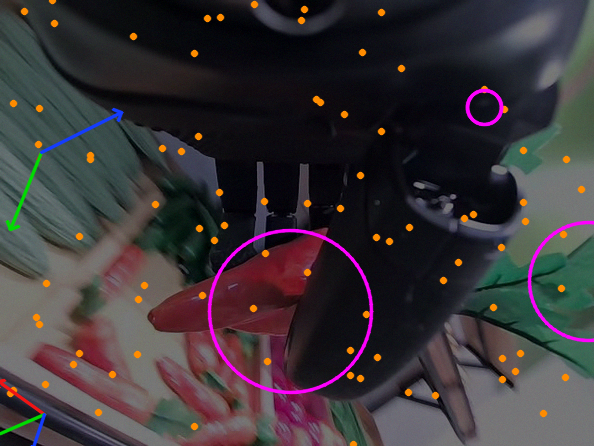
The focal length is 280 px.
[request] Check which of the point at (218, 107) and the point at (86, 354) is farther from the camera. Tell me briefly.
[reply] The point at (86, 354) is the more distant one.
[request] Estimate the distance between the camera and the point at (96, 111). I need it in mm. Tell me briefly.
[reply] The camera is 517 mm from the point at (96, 111).
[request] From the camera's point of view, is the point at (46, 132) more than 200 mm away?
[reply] Yes
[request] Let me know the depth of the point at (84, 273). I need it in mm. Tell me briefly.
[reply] That's 330 mm.
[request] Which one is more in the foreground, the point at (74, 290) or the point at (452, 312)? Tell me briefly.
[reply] It looks like the point at (452, 312) is nearer.
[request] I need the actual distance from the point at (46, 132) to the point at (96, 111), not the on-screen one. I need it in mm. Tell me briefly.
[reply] ~165 mm
